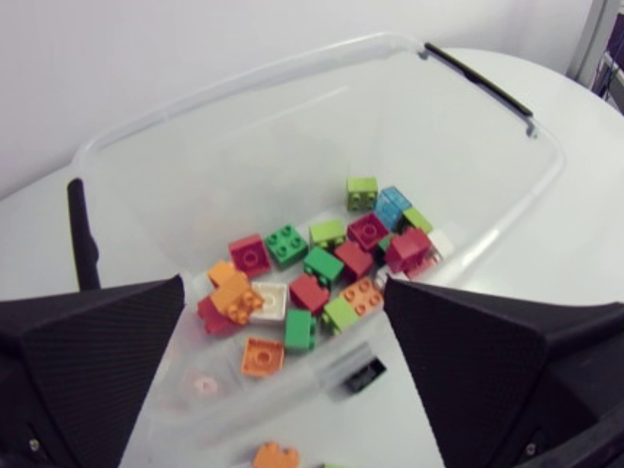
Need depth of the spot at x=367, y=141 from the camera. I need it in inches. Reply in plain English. The camera is 12.6 inches from the spot at x=367, y=141.
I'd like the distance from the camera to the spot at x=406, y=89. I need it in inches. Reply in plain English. It's 10.5 inches away.
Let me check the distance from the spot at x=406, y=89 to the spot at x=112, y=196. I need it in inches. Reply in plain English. Looks like 10.0 inches.
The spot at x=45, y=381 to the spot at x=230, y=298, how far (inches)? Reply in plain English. About 8.9 inches, straight-line.
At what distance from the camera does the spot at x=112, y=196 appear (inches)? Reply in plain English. Its depth is about 7.4 inches.
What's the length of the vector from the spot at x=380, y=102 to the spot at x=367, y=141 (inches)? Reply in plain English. I'd say 1.7 inches.
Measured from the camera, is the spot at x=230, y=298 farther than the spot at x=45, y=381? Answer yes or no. yes
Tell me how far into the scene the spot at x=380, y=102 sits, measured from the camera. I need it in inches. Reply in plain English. Estimated at 11.4 inches.
